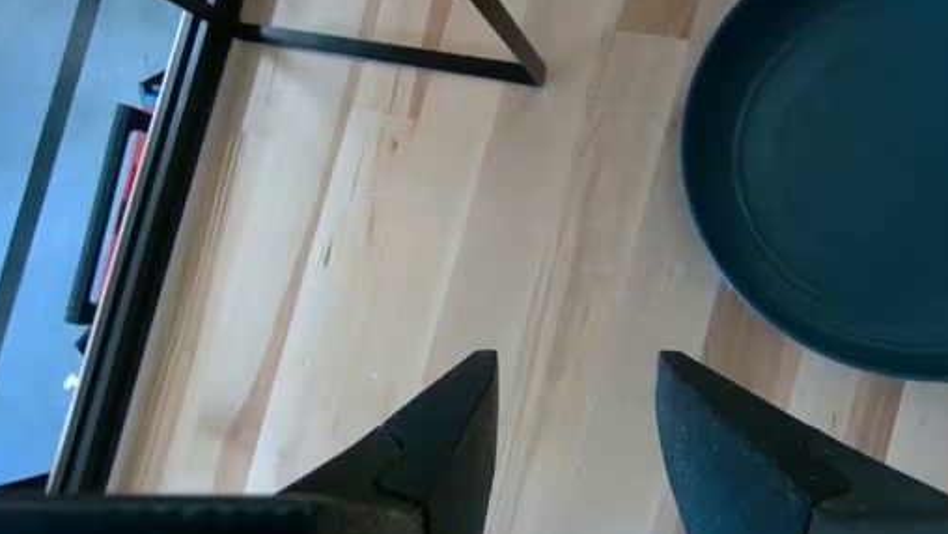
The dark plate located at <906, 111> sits 25 cm from the gripper's fingertips.
